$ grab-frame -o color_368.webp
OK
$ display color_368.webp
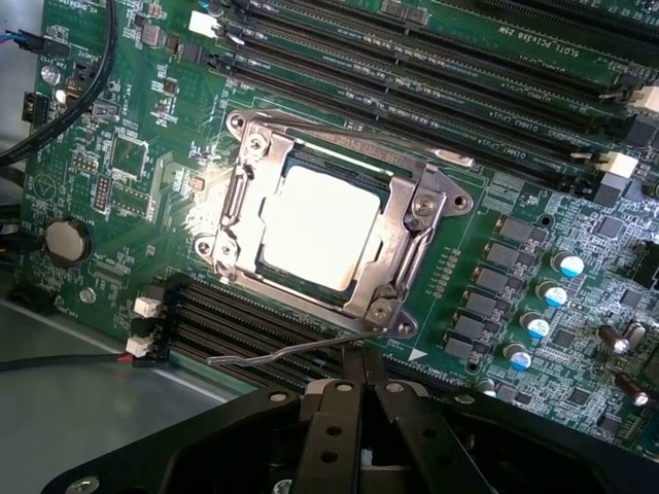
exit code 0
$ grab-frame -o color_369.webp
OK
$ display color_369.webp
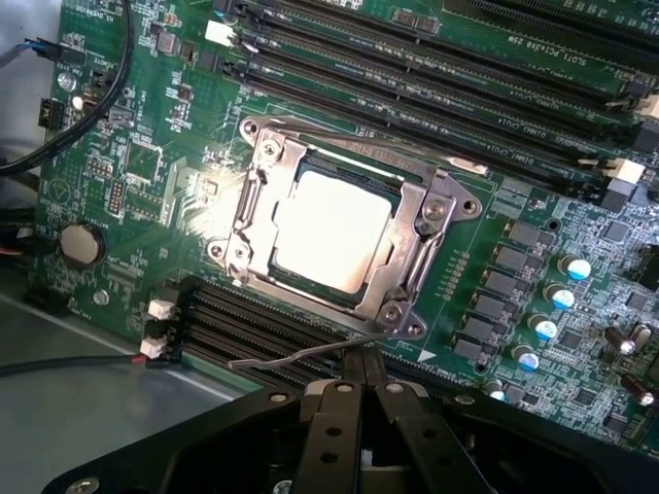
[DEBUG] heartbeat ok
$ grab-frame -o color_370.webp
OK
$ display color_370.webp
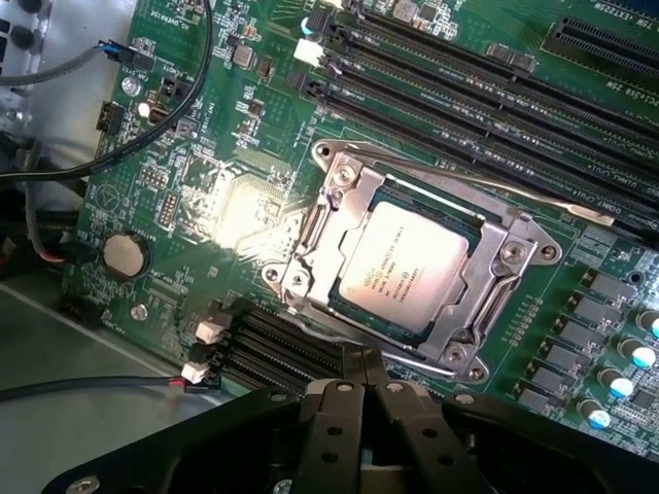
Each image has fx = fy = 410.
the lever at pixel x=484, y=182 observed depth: 14.9 centimetres.
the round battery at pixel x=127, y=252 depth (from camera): 18.1 centimetres.
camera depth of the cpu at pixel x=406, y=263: 15.5 centimetres.
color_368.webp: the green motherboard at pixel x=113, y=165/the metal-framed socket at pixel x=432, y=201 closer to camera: The metal-framed socket.
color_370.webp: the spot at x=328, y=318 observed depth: 17.2 centimetres.
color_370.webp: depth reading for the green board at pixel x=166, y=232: 18.1 centimetres.
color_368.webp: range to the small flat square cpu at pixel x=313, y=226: 16.0 centimetres.
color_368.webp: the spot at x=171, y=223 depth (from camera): 18.0 centimetres.
